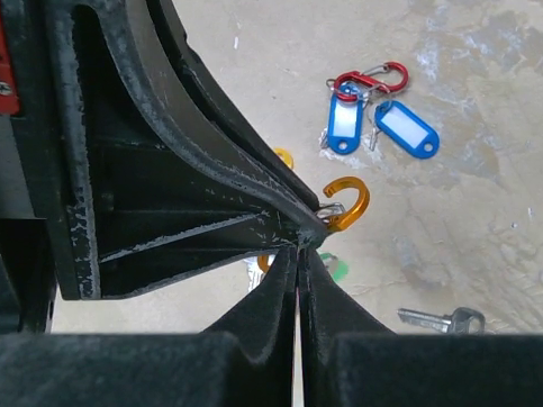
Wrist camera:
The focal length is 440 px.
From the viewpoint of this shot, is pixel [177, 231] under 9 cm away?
no
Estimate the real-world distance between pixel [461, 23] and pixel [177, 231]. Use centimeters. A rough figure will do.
27
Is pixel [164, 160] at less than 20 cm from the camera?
yes
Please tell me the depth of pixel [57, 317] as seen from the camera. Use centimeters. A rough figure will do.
32
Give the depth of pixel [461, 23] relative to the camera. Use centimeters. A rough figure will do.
30
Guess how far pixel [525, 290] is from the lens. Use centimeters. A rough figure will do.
26
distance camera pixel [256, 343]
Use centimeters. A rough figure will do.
7
